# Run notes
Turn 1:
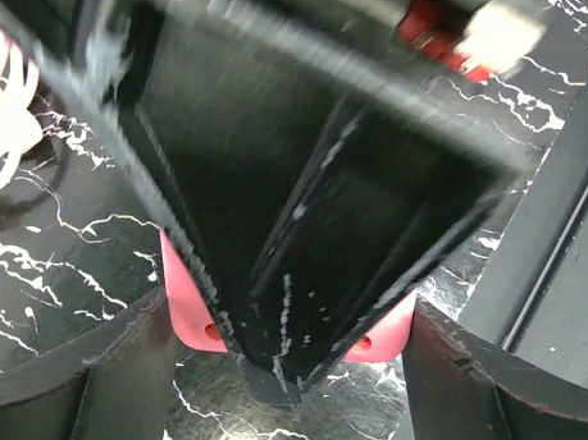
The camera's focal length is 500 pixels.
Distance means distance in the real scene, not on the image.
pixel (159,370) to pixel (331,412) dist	236 mm
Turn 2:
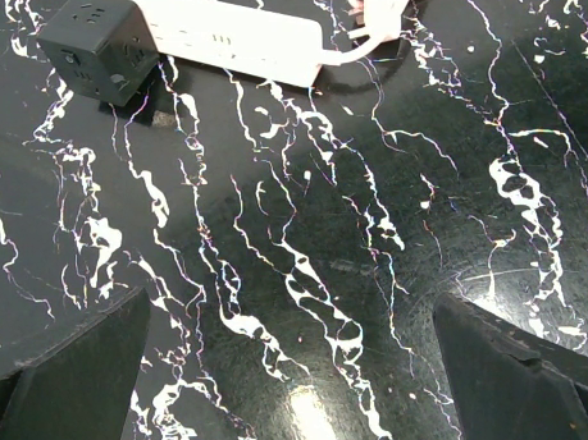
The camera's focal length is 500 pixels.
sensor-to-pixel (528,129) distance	354 mm
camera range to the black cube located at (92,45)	371 mm
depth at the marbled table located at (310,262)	367 mm
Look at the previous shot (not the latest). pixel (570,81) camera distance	375 mm
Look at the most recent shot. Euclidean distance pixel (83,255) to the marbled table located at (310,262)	190 mm
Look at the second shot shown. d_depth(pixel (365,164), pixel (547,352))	280 mm
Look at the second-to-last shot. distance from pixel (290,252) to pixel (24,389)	48 mm
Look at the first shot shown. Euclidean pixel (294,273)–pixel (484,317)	285 mm
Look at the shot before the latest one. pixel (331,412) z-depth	329 mm
